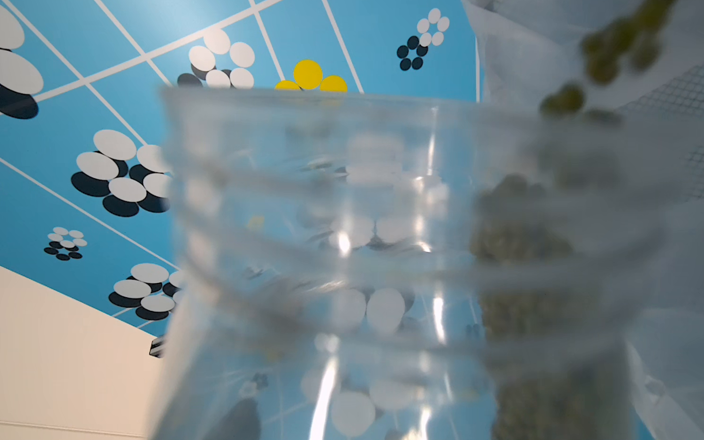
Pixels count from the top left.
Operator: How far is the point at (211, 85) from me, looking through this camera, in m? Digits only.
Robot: 0.372
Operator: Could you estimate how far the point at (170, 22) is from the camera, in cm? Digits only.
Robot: 32.3
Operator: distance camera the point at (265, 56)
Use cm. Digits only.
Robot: 36.1
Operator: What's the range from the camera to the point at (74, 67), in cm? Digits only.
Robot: 33.9
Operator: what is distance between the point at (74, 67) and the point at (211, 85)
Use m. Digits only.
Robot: 0.126
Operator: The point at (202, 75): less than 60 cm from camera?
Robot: Yes
